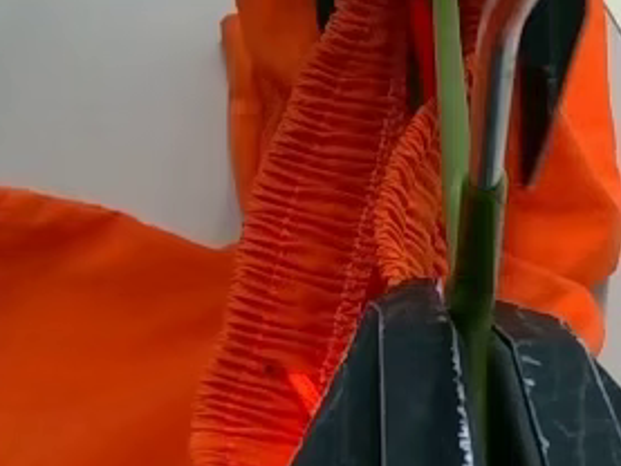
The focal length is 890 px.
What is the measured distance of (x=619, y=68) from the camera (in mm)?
369

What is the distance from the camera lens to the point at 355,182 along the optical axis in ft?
0.48

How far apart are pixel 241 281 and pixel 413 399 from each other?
0.266 feet

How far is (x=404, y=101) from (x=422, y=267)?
3.5 cm

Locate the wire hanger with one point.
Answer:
(474, 202)

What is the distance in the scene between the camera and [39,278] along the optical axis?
0.27 metres

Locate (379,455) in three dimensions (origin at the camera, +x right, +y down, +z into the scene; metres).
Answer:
(0.005, 0.016, 0.065)

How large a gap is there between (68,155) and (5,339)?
0.08 meters

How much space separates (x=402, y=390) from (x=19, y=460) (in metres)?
0.20

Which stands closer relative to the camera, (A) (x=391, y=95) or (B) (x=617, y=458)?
(B) (x=617, y=458)

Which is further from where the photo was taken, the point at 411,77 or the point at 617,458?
the point at 411,77

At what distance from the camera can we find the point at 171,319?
27.2 cm

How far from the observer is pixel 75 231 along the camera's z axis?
275mm

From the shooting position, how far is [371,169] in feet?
0.48

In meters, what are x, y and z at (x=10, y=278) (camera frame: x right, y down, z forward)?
(-0.087, 0.014, 0.270)

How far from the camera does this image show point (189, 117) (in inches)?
13.11

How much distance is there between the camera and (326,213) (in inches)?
5.75

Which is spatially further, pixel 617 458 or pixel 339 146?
pixel 339 146
